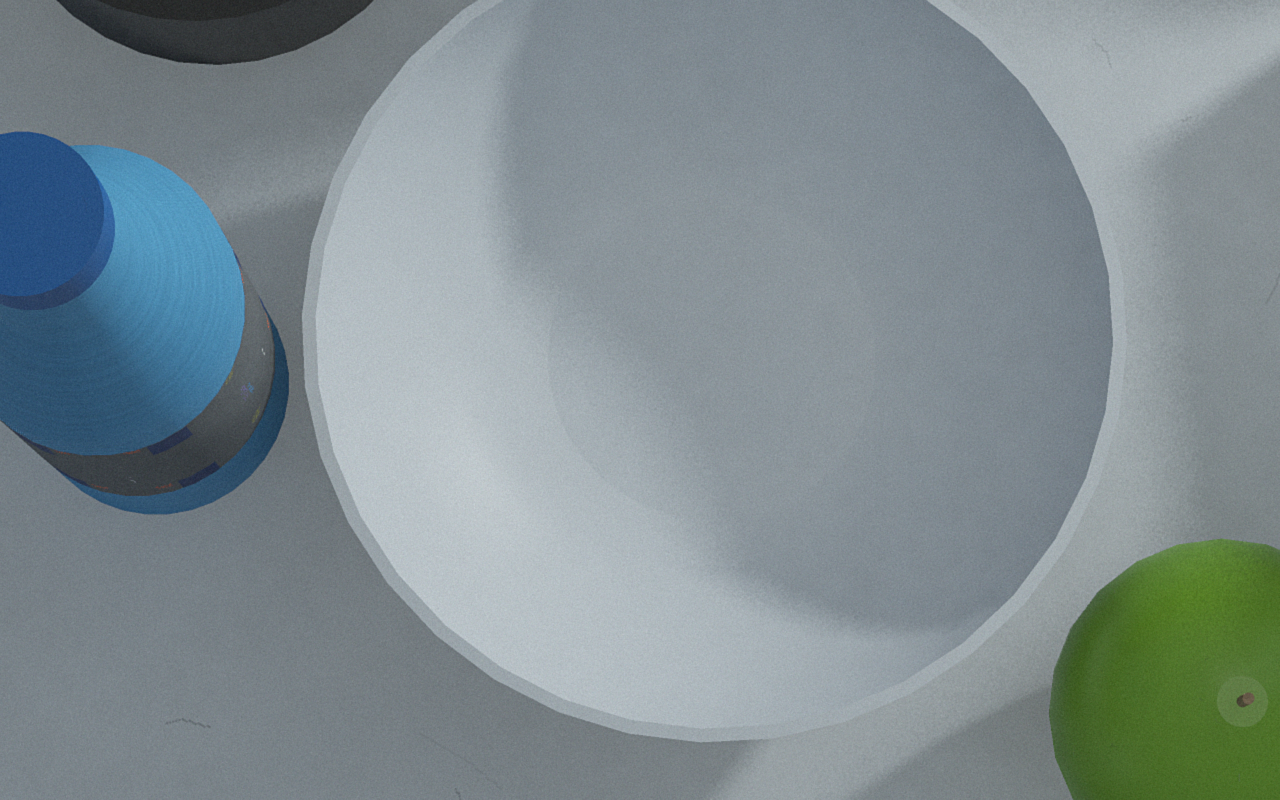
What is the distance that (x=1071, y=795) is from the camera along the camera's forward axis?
3.314 ft

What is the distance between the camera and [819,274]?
105.2 cm

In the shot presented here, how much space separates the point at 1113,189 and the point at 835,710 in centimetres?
14.7

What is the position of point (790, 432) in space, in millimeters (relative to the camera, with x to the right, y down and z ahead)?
(34, 7, 1047)

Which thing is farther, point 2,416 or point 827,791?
point 827,791

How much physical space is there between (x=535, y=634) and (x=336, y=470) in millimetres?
59

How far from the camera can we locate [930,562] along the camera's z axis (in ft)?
3.374

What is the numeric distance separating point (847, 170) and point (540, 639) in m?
0.131

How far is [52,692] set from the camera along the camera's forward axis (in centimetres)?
104.4

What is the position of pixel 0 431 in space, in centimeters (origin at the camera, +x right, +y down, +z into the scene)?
(-14.6, 0.7, 105.2)

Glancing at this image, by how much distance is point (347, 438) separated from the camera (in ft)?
3.320

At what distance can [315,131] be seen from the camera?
3.481ft

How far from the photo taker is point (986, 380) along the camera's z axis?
3.409 ft

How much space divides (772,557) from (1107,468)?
80 mm

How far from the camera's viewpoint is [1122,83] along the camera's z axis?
3.484 ft

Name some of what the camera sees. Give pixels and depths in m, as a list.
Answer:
- bottle (130, 330): 0.882 m
